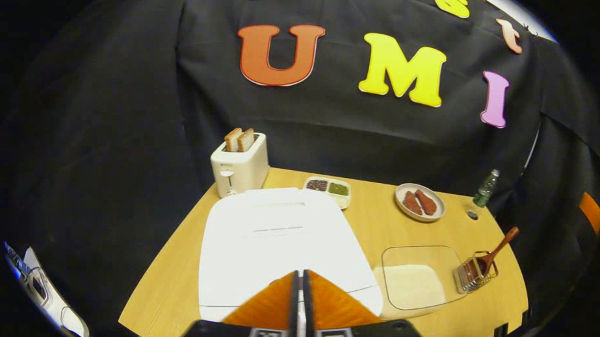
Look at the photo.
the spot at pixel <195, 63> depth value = 637 mm
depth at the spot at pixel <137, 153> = 589 mm
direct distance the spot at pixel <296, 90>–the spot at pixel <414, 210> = 601 mm
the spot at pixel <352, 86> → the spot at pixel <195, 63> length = 602 mm
